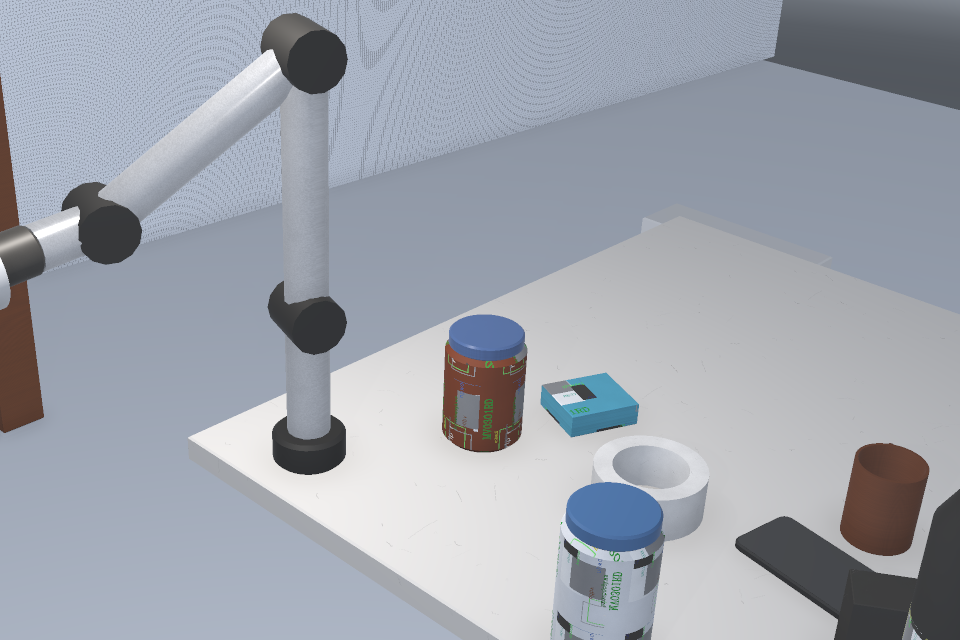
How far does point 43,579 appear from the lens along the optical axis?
248.8 cm

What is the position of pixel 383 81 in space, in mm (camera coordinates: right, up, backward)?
(-328, 810, -4367)

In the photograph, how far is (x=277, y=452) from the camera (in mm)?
1303

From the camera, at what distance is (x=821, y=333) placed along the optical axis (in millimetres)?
1636

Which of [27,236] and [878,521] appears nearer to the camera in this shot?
[27,236]

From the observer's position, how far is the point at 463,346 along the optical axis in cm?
130.3

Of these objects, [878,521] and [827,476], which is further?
[827,476]

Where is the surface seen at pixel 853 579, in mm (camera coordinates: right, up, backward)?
(309, -215, -1064)

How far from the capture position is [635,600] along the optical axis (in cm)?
101.4

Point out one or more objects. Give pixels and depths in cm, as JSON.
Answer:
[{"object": "box", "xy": [589, 404], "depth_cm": 140.1}]

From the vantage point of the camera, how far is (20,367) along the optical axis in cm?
290.2

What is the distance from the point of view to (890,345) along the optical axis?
1615 millimetres

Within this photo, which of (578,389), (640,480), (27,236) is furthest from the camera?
(578,389)

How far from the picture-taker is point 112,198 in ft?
3.77

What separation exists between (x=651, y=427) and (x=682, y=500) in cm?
20.7

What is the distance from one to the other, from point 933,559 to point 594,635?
0.918 feet

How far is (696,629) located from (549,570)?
0.14 meters

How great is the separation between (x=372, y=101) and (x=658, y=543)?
351.3 centimetres
